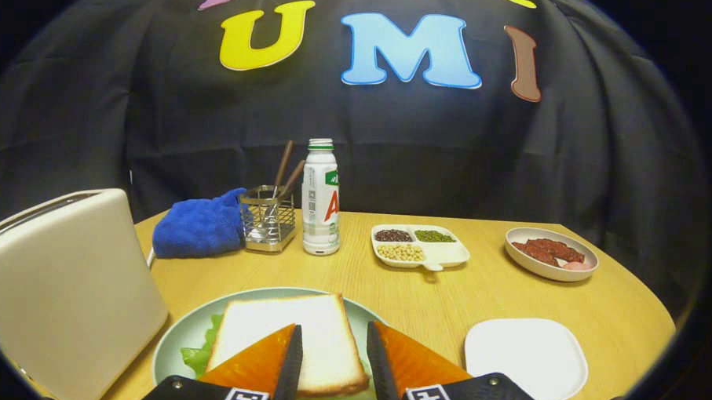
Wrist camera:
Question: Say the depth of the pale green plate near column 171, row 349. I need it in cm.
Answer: 13.6 cm

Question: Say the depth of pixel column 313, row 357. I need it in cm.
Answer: 12.4 cm

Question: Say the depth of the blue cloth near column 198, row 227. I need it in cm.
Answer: 37.0 cm

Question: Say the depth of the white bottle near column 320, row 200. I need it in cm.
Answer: 39.2 cm

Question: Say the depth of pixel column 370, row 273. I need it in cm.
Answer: 35.6 cm

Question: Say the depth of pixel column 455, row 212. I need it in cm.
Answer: 66.5 cm

